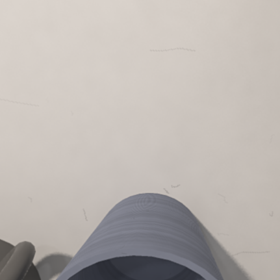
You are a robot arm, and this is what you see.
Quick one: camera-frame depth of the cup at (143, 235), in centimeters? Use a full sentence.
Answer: The range from the camera to the cup at (143, 235) is 17.4 centimeters.
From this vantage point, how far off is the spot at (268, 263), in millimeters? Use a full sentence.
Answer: The range from the camera to the spot at (268, 263) is 248 millimeters.
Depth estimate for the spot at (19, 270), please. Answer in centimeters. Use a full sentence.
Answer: From where the picture was taken, the spot at (19, 270) is about 19.1 centimeters away.
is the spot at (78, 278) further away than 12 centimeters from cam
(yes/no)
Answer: Yes
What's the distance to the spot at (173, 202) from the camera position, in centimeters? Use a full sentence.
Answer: The spot at (173, 202) appears at a camera distance of 23.1 centimeters.
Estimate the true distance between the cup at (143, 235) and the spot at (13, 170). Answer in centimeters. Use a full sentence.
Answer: The distance from the cup at (143, 235) to the spot at (13, 170) is 10.2 centimeters.
